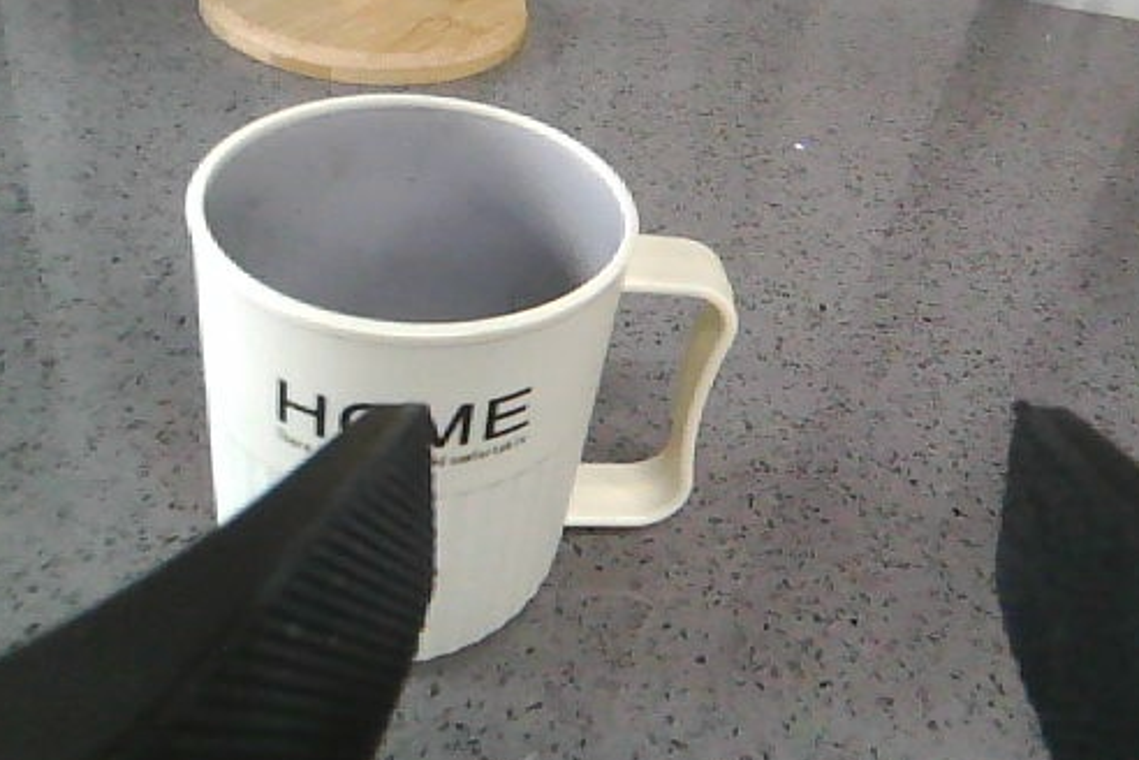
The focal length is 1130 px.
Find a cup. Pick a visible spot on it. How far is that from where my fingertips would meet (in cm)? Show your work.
Where the fingertips would meet: pixel (741, 522), depth ~ 11.7 cm
Cup: pixel (436, 251), depth ~ 27.2 cm
Ahead = object depth - fingertip depth = 27.2 - 11.7 = 15.5 cm
Right of the fingertips ~ -7.2 cm
Down from the fingertips ~ -2.3 cm
Distance = sqrt(ahead**2 + right**2 + down**2) = sqrt(15.5**2 + (-7.2)**2 + (-2.3)**2) = 17.2 cm
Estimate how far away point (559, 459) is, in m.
0.233
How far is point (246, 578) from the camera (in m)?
0.080
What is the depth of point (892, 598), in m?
0.286
